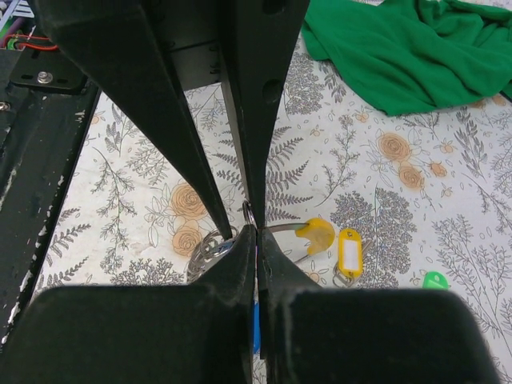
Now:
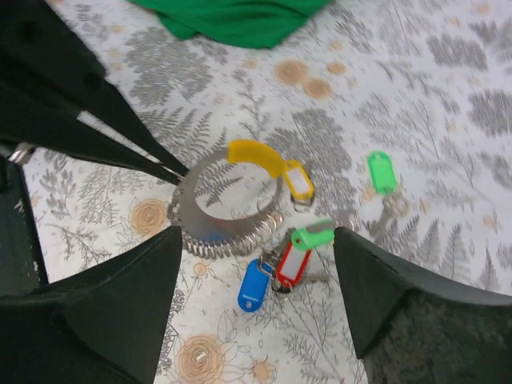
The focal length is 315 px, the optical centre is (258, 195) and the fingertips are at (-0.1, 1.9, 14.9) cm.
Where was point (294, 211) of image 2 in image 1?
[331, 282]
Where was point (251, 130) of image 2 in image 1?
[331, 179]
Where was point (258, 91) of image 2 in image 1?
[355, 146]
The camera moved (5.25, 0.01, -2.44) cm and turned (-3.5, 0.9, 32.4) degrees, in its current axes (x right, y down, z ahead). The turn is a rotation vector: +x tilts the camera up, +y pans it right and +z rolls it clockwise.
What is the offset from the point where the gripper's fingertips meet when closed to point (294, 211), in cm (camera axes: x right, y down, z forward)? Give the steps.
In image 1: (331, 282)
Lens distortion: small
Corrected for the turn = (331, 282) rotated by (3.5, -0.9, -32.4) degrees = (355, 212)
Disparity in x = 355 - 294 = 61 px
Pixels from centre = 355 - 258 = 97 px
Depth = (focal length * move right - pixels from centre * move ahead) / disparity = (315 * 5.25 - 97 * (-2.44)) / 61 = (1653.75 - (-236.68)) / 61 = 1890.43 / 61 = 31.0 cm
Right of the camera = (x - centre x) * depth / focal length = (294 - 258) * 31.0 / 315 = 3.5 cm
Down from the camera = (y - centre y) * depth / focal length = (211 - 195) * 31.0 / 315 = 1.6 cm
Offset = (right, down, depth) - fingertips = (3.5, 1.6, 31.0) - (-0.1, 1.9, 14.9) = (3.6, -0.3, 16.1) cm
Would the fingertips close on that exact spot? no
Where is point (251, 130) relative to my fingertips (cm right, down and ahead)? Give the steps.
In image 1: (331, 179)
Lens distortion: small
Corrected for the turn = (331, 179) rotated by (3.5, -0.9, -32.4) degrees = (301, 125)
Disparity in x = 301 - 251 = 50 px
Pixels from centre = 301 - 258 = 43 px
Depth = (focal length * move right - pixels from centre * move ahead) / disparity = (315 * 5.25 - 43 * (-2.44)) / 50 = (1653.75 - (-104.92)) / 50 = 1758.67 / 50 = 35.2 cm
Right of the camera = (x - centre x) * depth / focal length = (251 - 258) * 35.2 / 315 = -0.8 cm
Down from the camera = (y - centre y) * depth / focal length = (130 - 195) * 35.2 / 315 = -7.3 cm
Offset = (right, down, depth) - fingertips = (-0.8, -7.3, 35.2) - (-0.1, 1.9, 14.9) = (-0.7, -9.2, 20.3) cm
Would the fingertips close on that exact spot? no
